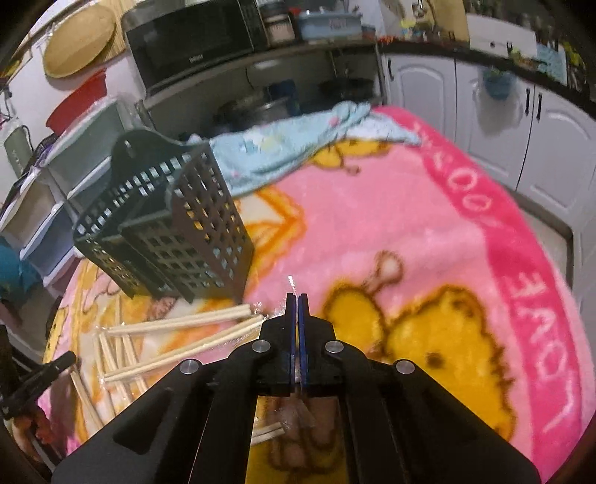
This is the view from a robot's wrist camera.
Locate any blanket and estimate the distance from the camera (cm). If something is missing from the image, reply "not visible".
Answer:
(372, 231), 21.0 cm
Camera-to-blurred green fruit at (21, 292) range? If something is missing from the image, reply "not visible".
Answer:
not visible
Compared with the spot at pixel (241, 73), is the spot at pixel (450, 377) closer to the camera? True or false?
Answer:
True.
